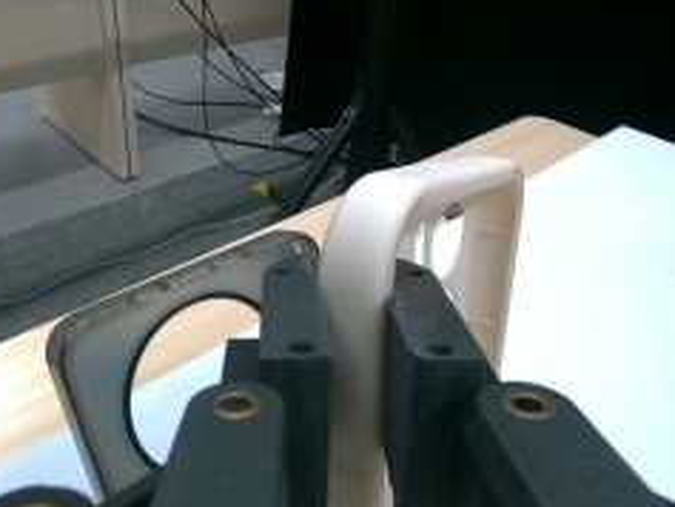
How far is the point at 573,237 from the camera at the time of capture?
48.2cm

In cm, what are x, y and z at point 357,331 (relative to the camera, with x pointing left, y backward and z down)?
(-0.3, -9.4, 1.2)

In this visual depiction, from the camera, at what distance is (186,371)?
33.3 cm

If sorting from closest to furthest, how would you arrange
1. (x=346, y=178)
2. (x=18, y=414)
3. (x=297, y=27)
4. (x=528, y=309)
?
(x=18, y=414) < (x=528, y=309) < (x=297, y=27) < (x=346, y=178)

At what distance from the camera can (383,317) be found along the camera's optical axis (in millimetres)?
93

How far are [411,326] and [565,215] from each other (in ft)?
1.505

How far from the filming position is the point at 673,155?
61.8 centimetres

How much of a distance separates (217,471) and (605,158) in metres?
0.609

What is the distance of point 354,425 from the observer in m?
0.095

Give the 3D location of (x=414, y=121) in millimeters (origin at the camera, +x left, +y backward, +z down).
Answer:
(-189, -1567, -330)

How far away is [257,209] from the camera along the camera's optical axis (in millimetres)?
1708

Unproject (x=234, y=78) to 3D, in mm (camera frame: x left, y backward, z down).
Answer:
(346, -2063, -587)

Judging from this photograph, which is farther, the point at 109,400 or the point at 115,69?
the point at 115,69

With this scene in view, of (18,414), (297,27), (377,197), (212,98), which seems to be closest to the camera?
(377,197)

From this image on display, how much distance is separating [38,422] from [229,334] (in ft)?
0.394

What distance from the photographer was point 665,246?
48.4 cm

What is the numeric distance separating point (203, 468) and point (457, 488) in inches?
1.44

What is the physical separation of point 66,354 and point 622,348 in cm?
34.4

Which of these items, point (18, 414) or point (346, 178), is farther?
point (346, 178)

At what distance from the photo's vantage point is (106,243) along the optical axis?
59.88 inches

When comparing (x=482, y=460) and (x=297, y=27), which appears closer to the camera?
(x=482, y=460)

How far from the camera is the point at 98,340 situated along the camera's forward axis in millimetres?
141

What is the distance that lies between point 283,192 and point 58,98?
788 millimetres
